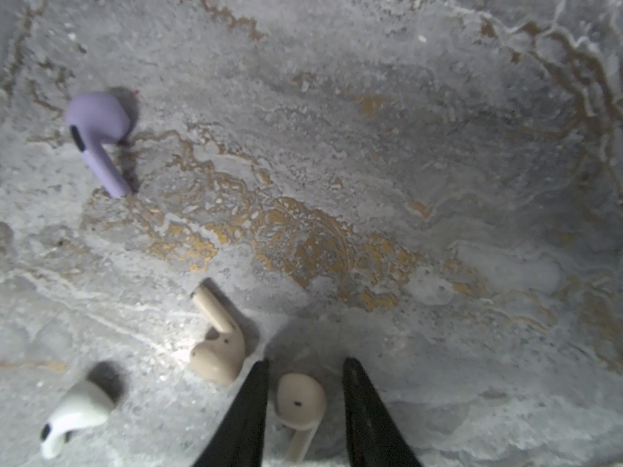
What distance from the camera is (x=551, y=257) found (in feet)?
0.32

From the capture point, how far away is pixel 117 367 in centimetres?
9.8

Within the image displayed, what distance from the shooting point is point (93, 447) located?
100 millimetres

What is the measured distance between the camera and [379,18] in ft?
0.29

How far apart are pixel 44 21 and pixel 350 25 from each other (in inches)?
4.28

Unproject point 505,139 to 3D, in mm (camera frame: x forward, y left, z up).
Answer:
(93, -69, 31)

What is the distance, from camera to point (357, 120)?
92 millimetres

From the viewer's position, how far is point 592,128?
93 mm

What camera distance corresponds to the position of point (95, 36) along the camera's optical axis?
0.09 meters

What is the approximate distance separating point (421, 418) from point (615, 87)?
0.13 meters

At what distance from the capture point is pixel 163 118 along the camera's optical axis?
92 millimetres

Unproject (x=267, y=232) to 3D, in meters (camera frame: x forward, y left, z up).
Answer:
(0.095, 0.016, 0.000)

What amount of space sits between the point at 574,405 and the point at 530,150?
0.09 metres

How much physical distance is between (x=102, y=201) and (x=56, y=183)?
0.02 meters

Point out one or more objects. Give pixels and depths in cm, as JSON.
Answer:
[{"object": "purple earbud", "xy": [98, 121], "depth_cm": 8.2}, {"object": "white earbud", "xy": [75, 408], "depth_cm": 8.7}, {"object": "cream earbud", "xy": [301, 398], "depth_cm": 9.2}]
